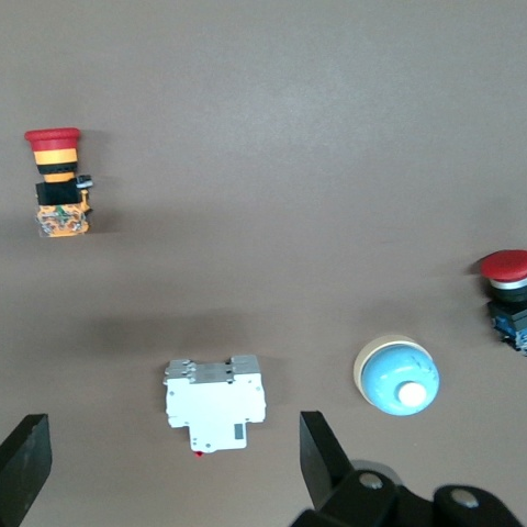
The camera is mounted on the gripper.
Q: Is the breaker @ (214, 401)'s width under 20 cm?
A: yep
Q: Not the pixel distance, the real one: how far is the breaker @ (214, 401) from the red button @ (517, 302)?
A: 24.9 cm
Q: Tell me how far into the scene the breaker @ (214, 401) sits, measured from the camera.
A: 33.3 cm
